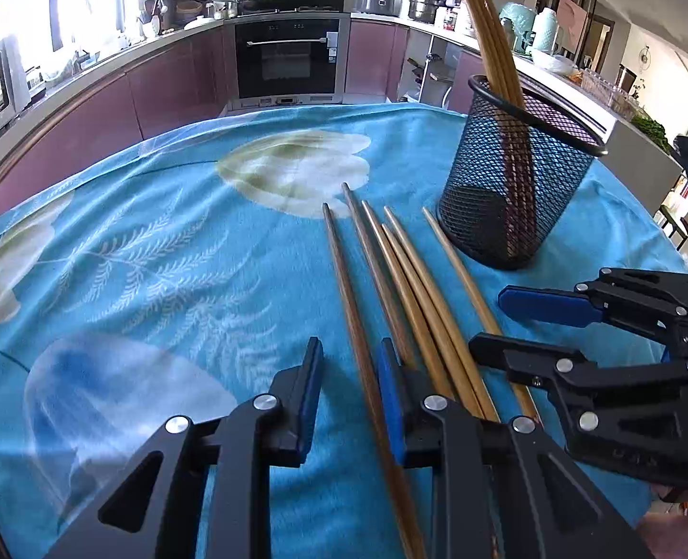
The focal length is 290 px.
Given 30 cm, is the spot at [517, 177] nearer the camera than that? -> Yes.
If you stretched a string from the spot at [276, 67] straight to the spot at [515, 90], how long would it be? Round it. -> 229 cm.
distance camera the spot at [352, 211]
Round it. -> 19 cm.
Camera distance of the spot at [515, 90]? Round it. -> 14 cm.
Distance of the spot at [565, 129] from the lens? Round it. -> 14 cm.
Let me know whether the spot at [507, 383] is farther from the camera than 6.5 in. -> No.
